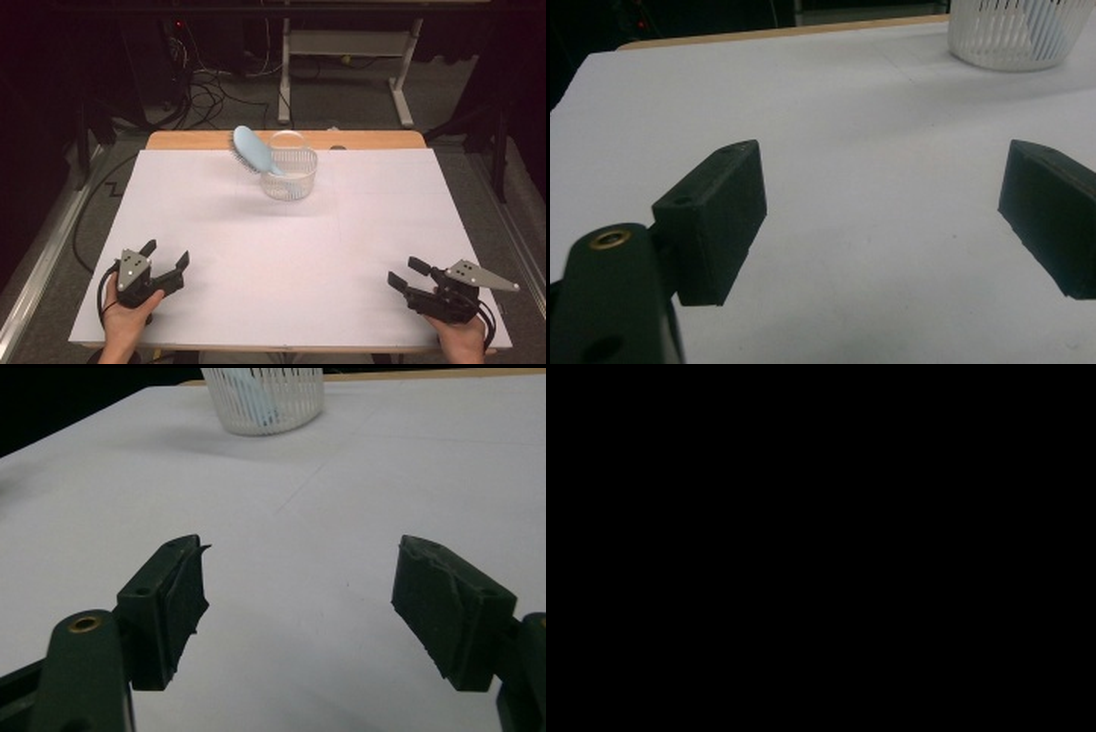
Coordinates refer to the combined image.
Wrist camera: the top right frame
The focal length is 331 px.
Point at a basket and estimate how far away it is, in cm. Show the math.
Pixel: (1020, 35)
Opposite edges: (948, 35), (1078, 35)
Size in pixels = 1078 - 948 = 130 px
Physical size ≈ 11.9 cm
Depth = focal length × physical size / size in pixels = 331 × 11.9 / 130 = 30.3 cm
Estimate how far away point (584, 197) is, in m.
0.172
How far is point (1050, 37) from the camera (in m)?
0.295
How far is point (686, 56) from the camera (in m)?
0.324
